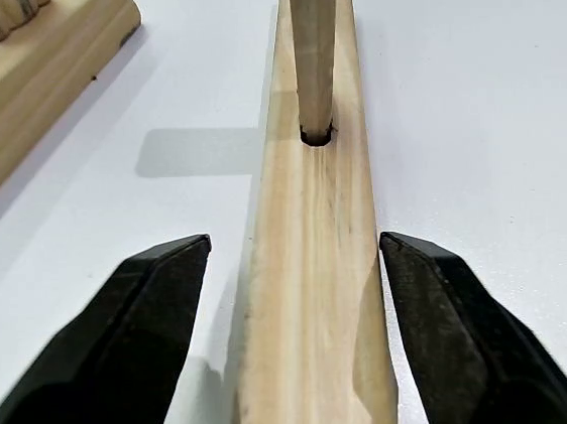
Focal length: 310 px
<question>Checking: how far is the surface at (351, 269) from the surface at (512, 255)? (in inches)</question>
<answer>2.7 in.</answer>
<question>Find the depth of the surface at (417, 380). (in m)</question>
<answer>0.080 m.</answer>
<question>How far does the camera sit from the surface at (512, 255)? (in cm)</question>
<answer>11.2 cm.</answer>
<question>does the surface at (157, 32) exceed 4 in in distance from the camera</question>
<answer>Yes.</answer>
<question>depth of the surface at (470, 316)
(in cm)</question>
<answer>5.7 cm.</answer>
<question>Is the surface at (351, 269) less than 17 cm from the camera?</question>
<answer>Yes.</answer>
